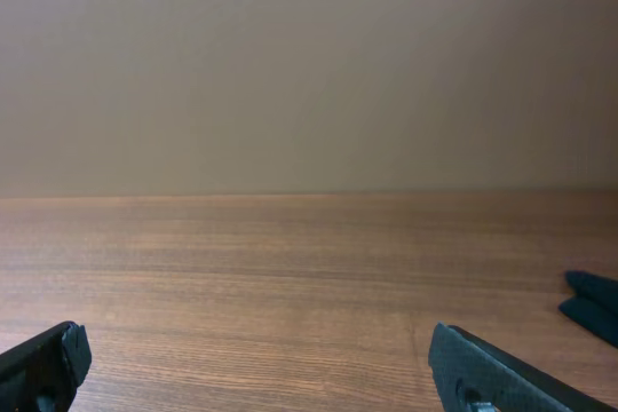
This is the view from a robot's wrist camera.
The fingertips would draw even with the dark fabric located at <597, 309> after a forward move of 7.8 in.
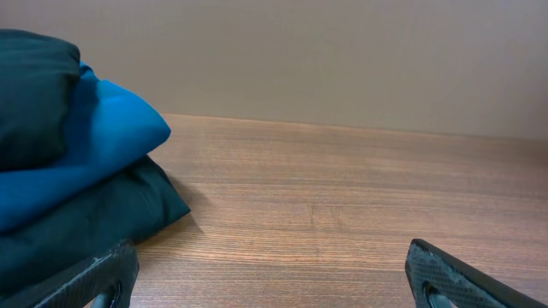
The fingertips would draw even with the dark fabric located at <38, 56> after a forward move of 7.9 in.
